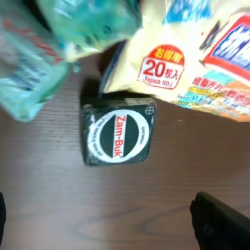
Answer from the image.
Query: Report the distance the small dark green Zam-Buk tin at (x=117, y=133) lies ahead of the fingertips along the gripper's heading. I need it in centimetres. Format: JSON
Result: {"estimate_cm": 10.3}
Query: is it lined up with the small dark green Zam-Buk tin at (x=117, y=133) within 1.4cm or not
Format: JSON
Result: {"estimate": false}
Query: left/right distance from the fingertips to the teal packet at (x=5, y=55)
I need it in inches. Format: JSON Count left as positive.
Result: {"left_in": 2.3}
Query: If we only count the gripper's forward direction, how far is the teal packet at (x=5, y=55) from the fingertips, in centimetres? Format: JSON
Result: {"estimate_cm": 7.9}
